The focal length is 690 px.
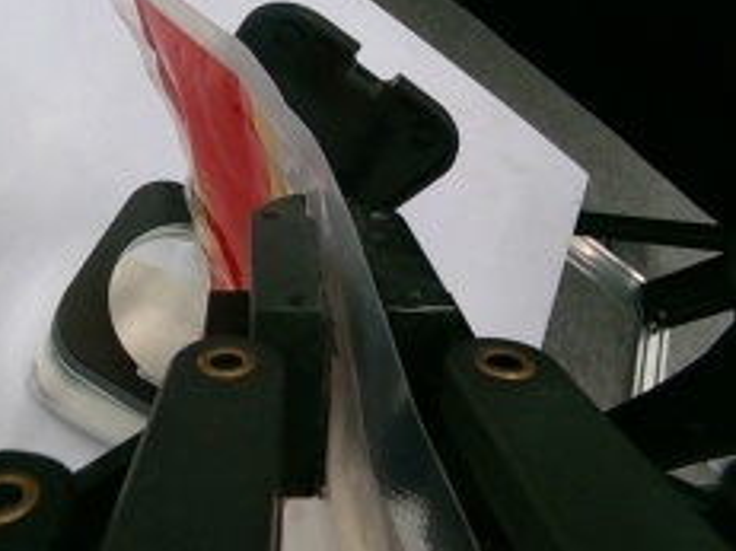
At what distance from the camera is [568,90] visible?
1221mm

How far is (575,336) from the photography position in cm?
139.2

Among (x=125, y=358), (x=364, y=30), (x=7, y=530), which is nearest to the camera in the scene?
(x=7, y=530)

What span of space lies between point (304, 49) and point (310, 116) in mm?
20

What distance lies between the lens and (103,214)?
29.6cm

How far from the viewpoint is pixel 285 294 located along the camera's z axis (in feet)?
0.281

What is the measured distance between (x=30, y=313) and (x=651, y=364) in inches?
53.89

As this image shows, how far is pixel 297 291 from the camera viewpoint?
8.6cm

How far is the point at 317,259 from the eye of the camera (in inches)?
3.75

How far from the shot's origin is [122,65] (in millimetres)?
326

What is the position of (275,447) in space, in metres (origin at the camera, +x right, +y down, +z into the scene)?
(-0.009, 0.016, 0.064)

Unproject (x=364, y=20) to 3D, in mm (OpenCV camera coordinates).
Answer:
(-3, -158, 427)

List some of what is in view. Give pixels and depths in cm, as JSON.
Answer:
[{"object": "pouch", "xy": [221, 132], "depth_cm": 14.7}]

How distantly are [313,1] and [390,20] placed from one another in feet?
0.178

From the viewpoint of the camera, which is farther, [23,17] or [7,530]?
[23,17]

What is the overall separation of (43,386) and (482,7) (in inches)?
41.37

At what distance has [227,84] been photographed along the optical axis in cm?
14.6

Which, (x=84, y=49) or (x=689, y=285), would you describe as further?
(x=689, y=285)
